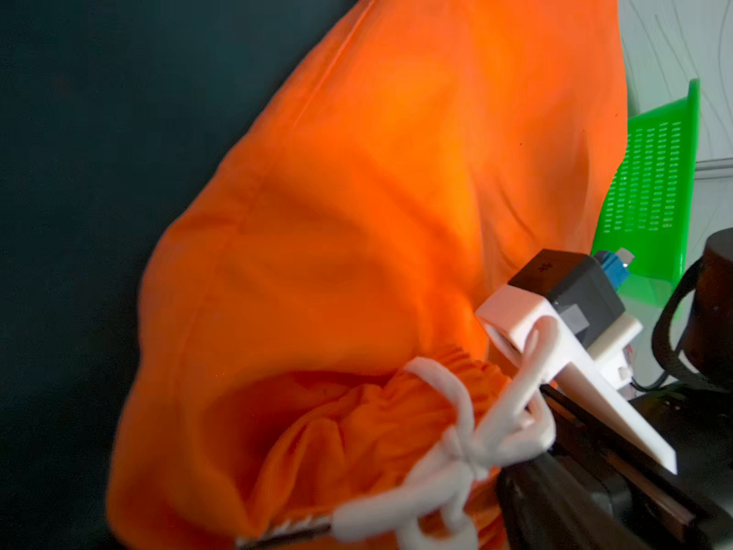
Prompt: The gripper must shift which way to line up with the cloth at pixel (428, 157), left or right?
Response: It's right for the cloth at pixel (428, 157).

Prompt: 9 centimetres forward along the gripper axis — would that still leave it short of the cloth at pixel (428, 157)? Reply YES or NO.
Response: NO

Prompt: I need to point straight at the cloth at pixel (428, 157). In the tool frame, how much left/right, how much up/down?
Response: It's 1.9 centimetres to the right and 7.1 centimetres up in the gripper's frame.

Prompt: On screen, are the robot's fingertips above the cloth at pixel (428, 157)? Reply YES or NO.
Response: NO.

